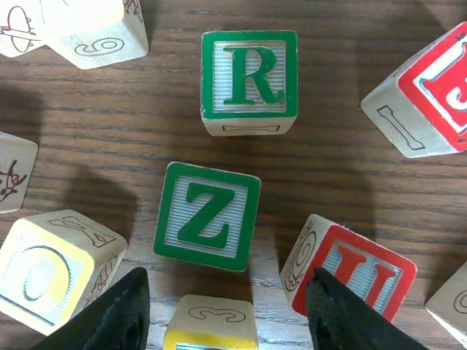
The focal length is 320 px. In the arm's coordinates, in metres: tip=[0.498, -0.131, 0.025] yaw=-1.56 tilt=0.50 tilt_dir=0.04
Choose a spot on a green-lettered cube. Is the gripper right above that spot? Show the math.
Green-lettered cube: pixel (210, 195)
Going straight down, the gripper lands at: (224, 263)
Gap right in the image ≈ -0.004 m
Gap up in the image ≈ 0.027 m
Image right, in the arm's axes = (cos(yaw), sin(yaw)) = (cos(-1.56), sin(-1.56)) = (0.011, -1.000)
Image up, in the arm's axes = (-sin(yaw), cos(yaw)) = (1.000, 0.011)
Move = gap right × image right + gap up × image up = -0.004 × (0.011, -1.000) + 0.027 × (1.000, 0.011) = (0.027, 0.004) m
New position = tip + move = (0.498, -0.131) + (0.027, 0.004) = (0.525, -0.127) m
Length of the move = √(0.027² + 0.004²) = 0.027 m
Lined up (within 0.02 m)? 0.027 ≥ 0.02, so no
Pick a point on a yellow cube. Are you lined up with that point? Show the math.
Yellow cube: pixel (61, 252)
Going straight down, the gripper lands at: (224, 263)
Gap right in the image ≈ -0.050 m
Gap up in the image ≈ 0.010 m
Image right, in the arm's axes = (cos(yaw), sin(yaw)) = (cos(-1.56), sin(-1.56)) = (0.011, -1.000)
Image up, in the arm's axes = (-sin(yaw), cos(yaw)) = (1.000, 0.011)
Move = gap right × image right + gap up × image up = -0.050 × (0.011, -1.000) + 0.010 × (1.000, 0.011) = (0.009, 0.050) m
New position = tip + move = (0.498, -0.131) + (0.009, 0.050) = (0.507, -0.081) m
Length of the move = √(0.009² + 0.050²) = 0.051 m
Lined up (within 0.02 m)? 0.051 ≥ 0.02, so no
